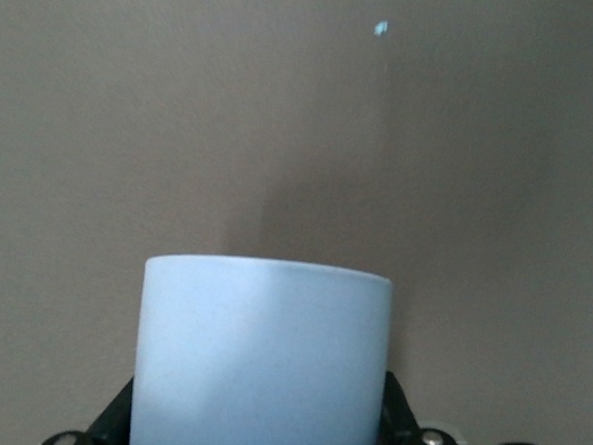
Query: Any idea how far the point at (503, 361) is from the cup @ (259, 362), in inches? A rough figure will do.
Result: 7in
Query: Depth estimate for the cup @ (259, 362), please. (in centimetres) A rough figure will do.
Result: 9cm
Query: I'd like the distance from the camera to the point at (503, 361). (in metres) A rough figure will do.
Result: 0.23m
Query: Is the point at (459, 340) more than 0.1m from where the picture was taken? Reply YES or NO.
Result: YES
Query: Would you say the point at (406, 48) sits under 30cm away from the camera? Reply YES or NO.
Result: YES
